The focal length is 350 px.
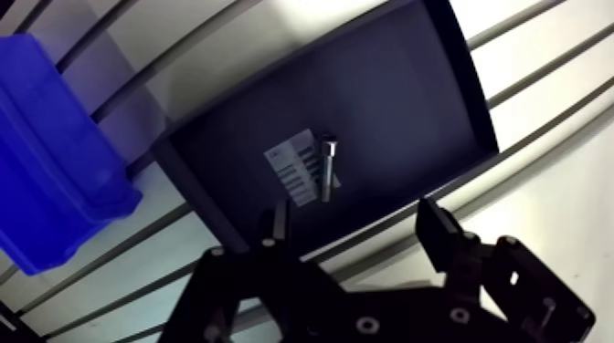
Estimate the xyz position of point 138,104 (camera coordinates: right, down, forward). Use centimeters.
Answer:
(-11.1, -5.0, 22.9)

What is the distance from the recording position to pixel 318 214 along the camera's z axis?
0.264 m

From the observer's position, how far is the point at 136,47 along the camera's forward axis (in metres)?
0.212

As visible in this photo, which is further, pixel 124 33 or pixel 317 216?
pixel 317 216

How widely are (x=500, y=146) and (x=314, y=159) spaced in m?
0.156

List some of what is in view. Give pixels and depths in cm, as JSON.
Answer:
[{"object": "blue bin", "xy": [47, 164], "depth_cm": 17.0}, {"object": "black tray", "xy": [403, 109], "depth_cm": 23.1}, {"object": "small white label", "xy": [293, 164], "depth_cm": 24.6}]

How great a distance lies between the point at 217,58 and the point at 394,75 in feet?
0.385

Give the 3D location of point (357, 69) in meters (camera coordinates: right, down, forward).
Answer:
(0.042, -0.069, 0.219)

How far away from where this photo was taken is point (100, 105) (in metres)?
0.228

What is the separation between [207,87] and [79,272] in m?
0.241

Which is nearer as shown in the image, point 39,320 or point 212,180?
point 212,180

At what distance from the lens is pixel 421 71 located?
22.0 centimetres

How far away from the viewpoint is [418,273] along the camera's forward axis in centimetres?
29.2

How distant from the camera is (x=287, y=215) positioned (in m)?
0.155

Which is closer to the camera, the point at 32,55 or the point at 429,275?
the point at 32,55

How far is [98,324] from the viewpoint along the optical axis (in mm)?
333

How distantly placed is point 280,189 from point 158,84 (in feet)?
0.378

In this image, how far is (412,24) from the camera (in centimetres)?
20.6
